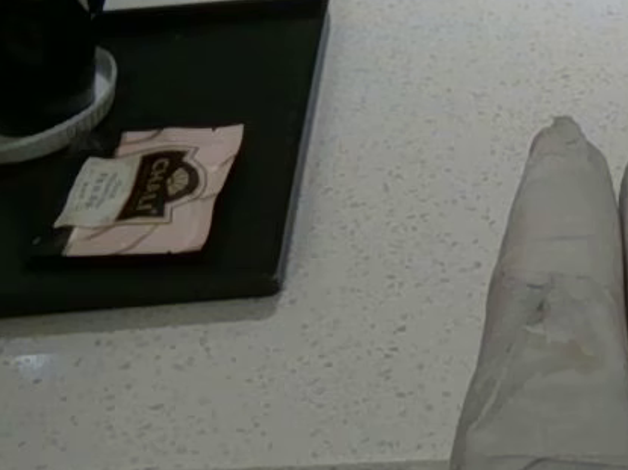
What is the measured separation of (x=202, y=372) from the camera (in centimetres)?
38.9

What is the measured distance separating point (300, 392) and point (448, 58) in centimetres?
21.4

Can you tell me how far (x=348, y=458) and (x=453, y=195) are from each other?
0.451 feet

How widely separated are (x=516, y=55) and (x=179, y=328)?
0.222 meters

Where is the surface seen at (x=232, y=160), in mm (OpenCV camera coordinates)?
(-35, -34, 467)

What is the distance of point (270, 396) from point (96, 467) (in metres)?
0.064

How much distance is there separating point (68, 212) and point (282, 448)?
0.167 metres

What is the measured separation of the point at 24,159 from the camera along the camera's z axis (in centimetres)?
50.4

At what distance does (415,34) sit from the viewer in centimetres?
52.5

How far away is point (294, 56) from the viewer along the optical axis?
1.705 feet

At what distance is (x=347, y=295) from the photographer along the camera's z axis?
40.3 centimetres

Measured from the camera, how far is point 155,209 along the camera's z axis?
1.488 ft

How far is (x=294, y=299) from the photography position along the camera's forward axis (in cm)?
40.6

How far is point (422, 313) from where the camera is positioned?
38.7 cm

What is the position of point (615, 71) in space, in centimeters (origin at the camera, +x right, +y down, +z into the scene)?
(15.1, -8.3, 47.6)

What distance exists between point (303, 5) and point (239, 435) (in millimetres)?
268

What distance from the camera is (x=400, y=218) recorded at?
42.8 centimetres

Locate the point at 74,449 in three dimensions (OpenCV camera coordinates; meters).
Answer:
(-0.083, 0.078, 0.378)
